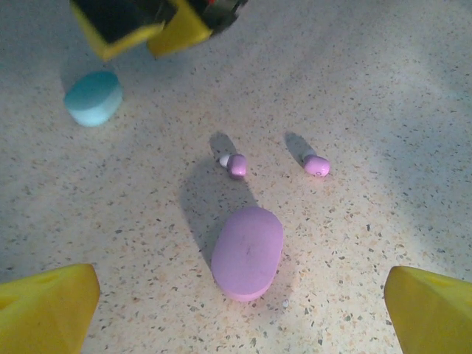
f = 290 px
Does a 8 centimetres opening suffice to grasp the closed purple charging case across its width? -> yep
What's the depth to the closed purple charging case? Say it as you would aloud. -> seventeen centimetres
Give an estimate of the overall length of the closed purple charging case. Say it as you would aloud. -> six centimetres
